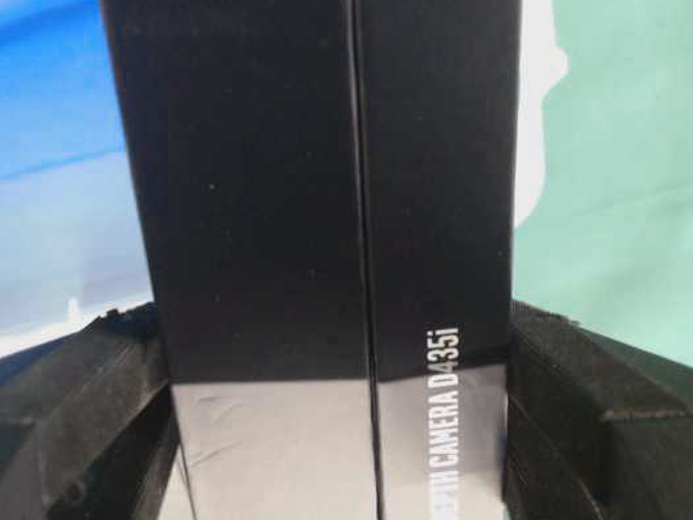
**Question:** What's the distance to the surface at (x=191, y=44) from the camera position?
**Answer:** roughly 4.4 in

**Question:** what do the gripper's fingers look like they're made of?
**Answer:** they look like they're made of dark plastic or rubber.

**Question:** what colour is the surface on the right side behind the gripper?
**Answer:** pale green

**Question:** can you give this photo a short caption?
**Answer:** a camera box between gripper fingers

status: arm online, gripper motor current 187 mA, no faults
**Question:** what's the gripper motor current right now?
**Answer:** 187 mA

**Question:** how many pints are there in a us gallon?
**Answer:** there are 8 pints in a us gallon.

